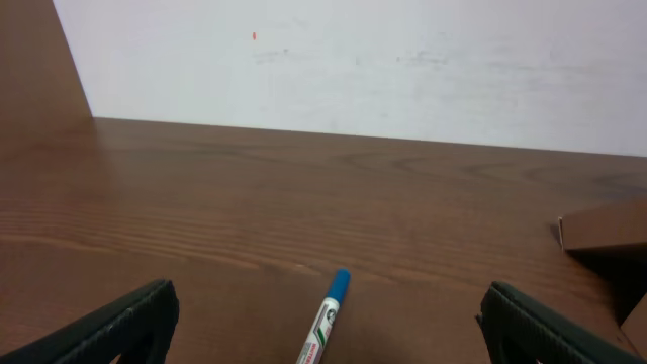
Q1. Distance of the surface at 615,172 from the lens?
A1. roughly 20.6 inches

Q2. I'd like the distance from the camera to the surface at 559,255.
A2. roughly 14.0 inches

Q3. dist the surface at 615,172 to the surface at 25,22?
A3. roughly 38.9 inches

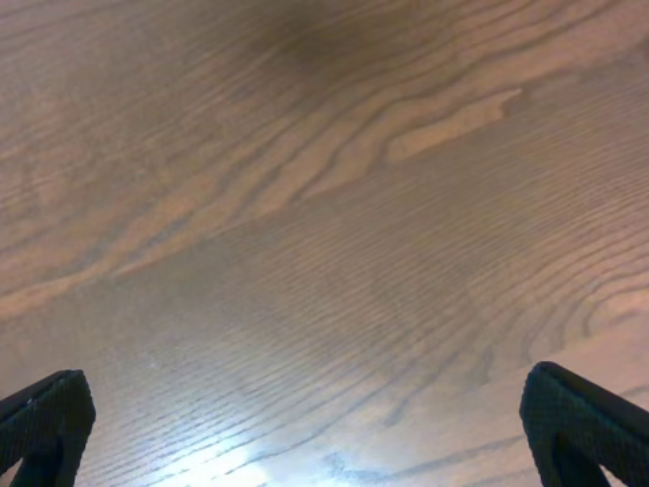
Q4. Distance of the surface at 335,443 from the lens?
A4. roughly 12.7 inches

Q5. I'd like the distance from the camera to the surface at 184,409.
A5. roughly 12.4 inches

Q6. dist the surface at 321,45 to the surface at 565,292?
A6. roughly 10.5 inches

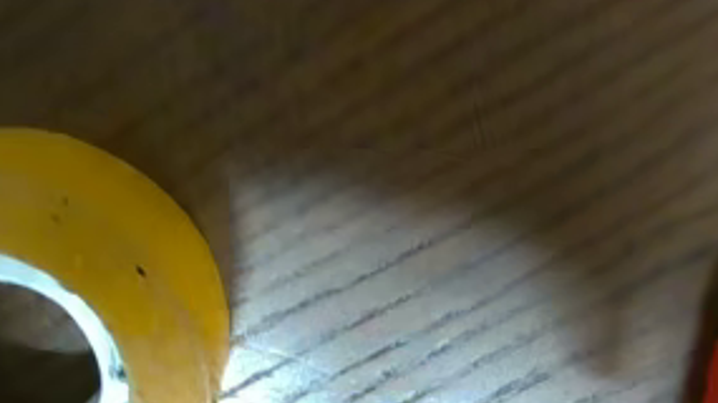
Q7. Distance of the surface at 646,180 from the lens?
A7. roughly 4.2 inches

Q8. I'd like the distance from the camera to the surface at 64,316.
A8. roughly 4.3 inches

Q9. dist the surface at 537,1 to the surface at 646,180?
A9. roughly 1.0 inches

